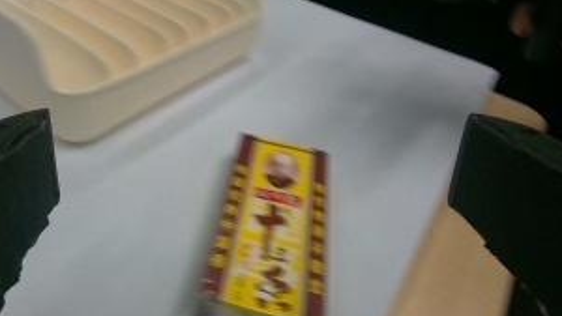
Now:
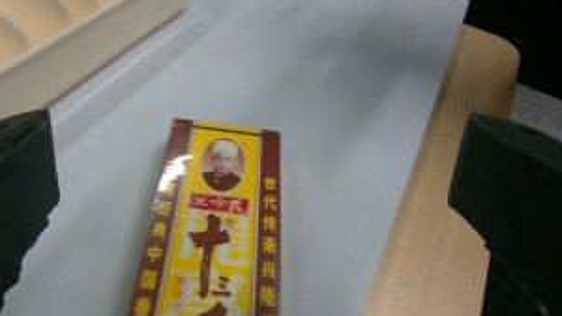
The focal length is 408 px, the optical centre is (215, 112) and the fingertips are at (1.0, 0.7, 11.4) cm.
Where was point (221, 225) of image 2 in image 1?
[280, 212]
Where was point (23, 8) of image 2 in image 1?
[131, 36]
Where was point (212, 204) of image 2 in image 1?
[273, 197]
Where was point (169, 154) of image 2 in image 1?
[237, 158]
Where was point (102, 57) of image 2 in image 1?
[184, 81]
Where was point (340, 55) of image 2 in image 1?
[377, 102]
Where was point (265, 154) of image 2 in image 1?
[314, 166]
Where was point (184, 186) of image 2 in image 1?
[250, 181]
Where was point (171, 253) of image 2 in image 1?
[239, 226]
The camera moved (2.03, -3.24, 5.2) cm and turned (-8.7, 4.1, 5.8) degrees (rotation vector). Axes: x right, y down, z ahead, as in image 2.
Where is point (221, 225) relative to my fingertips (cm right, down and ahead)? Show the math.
Match in image 1: (280, 212)
Lens distortion: small
Without the rotation = (280, 212) rotated by (8.7, -4.1, -5.8) degrees = (256, 142)
Shift in y = 142 − 225 = -83 px
Pixels from centre = 142 − 112 = 30 px
Depth = (focal length × move down − pixels from centre × move ahead) / shift = (408 × (-3.24) − 30 × 5.2) / (-83) = (-1321.92 − 156) / (-83) = -1477.92 / (-83) = 17.8 cm
Right of the camera = (x − centre x) × depth / focal length = (221 − 215) × 17.8 / 408 = 0.3 cm
Down from the camera = (y − centre y) × depth / focal length = (225 − 112) × 17.8 / 408 = 4.9 cm
From the fingertips = (right, down, depth) − fingertips = (0.3, 4.9, 17.8) − (1.0, 0.7, 11.4) = (-0.7, 4.2, 6.4) cm
If I closed now, would that point be between the fingertips? no
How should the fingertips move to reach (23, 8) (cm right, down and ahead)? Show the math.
Match in image 1: (131, 36)
Lens distortion: small
Without the rotation = (131, 36) rotated by (8.7, -4.1, -5.8) degrees = (85, -21)
Shift in x = 85 − 23 = 62 px
Pixels from centre = 85 − 215 = -130 px
Depth = (focal length × move right − pixels from centre × move ahead) / shift = (408 × 2.03 − (-130) × 5.2) / 62 = (828.24 − (-676)) / 62 = 1504.24 / 62 = 24.3 cm
Right of the camera = (x − centre x) × depth / focal length = (23 − 215) × 24.3 / 408 = -11.4 cm
Down from the camera = (y − centre y) × depth / focal length = (8 − 112) × 24.3 / 408 = -6.2 cm
From the fingertips = (right, down, depth) − fingertips = (-11.4, -6.2, 24.3) − (1.0, 0.7, 11.4) = (-12.4, -6.9, 12.9) cm
If I closed now, would that point be between the fingertips? no
